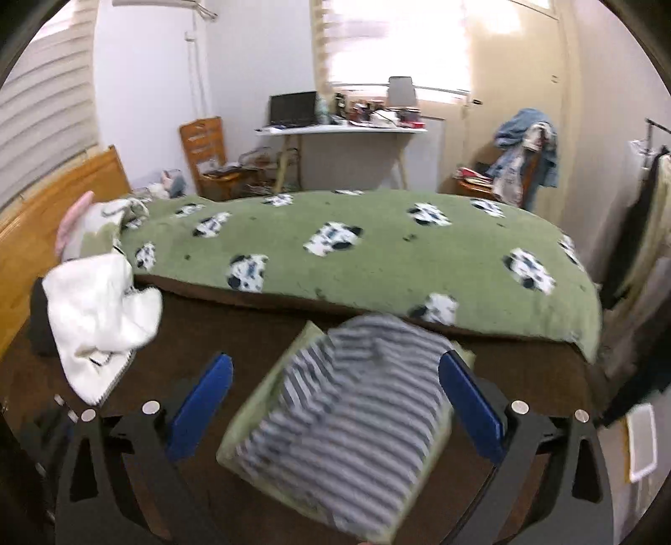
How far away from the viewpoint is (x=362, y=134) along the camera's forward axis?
4.931 ft

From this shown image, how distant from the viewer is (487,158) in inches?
56.09

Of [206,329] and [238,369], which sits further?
[206,329]

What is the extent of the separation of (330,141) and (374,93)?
1.519ft

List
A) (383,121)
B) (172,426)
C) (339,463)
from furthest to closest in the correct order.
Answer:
1. (383,121)
2. (339,463)
3. (172,426)

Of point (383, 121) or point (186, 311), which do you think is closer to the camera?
point (186, 311)

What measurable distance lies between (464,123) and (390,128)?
0.652m

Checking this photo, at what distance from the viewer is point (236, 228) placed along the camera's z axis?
1.914 ft

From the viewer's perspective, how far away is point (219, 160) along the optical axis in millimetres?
1884

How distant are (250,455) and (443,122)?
1882 mm

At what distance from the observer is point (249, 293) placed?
0.507 metres

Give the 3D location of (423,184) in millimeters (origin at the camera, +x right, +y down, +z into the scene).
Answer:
(645, -685, 1701)

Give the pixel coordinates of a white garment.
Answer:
[101,319]

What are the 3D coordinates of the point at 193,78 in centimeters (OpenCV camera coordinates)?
(-113.0, -161.1, 135.6)

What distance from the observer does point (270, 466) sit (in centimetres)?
22.8

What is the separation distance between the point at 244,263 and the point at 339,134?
140.6 centimetres

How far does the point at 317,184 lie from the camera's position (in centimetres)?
182.8

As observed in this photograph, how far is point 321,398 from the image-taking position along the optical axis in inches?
11.62
